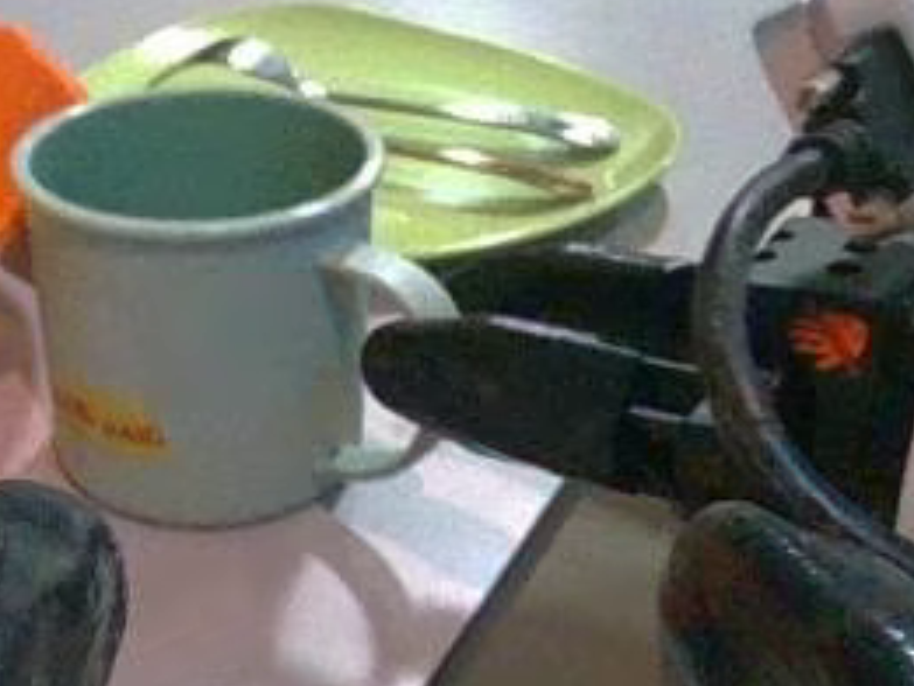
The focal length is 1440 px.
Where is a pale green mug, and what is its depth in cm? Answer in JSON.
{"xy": [204, 264], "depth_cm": 28.2}
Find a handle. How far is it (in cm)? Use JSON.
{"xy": [376, 267], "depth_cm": 28.7}
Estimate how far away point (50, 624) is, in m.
0.080
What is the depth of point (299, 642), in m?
0.290
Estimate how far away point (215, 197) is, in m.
0.348
